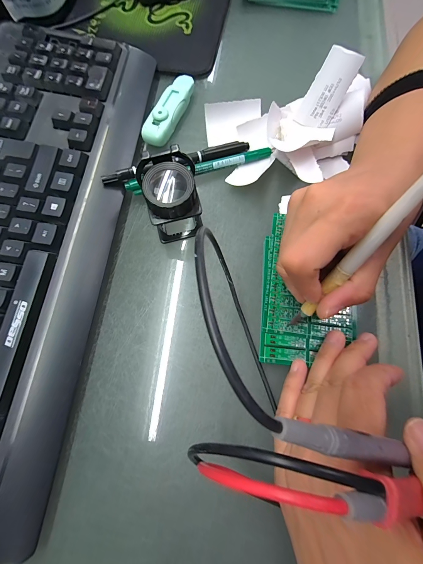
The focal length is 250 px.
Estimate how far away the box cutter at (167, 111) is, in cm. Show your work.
Edges: (189, 75), (148, 145)
Physical span parallel to the image plane ≈ 8.2 cm
Span in the image = √((189 − 148)² + (145 − 75)²) = 81 px
Distance from the camera = focal length × physical span / span in the image = 250 × 8.2 / 81 = 25.3 cm
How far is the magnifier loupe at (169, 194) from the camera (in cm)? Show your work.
Edges: (158, 154), (188, 238)
Physical span parallel to the image plane ≈ 7.2 cm
Span in the image = √((188 − 158)² + (238 − 154)²) = 89 px
Distance from the camera = focal length × physical span / span in the image = 250 × 7.2 / 89 = 20.2 cm
